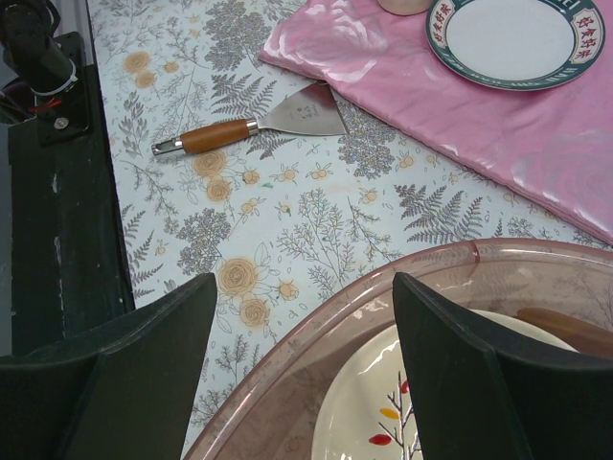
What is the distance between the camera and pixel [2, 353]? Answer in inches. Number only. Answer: 14.9
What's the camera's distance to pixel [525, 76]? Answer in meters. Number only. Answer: 0.429
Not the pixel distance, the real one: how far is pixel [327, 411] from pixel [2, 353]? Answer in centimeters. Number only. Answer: 34.4
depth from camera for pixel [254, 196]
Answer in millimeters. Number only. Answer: 416
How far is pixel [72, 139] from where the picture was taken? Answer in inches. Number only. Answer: 18.8
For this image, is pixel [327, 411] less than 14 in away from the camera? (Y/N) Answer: Y
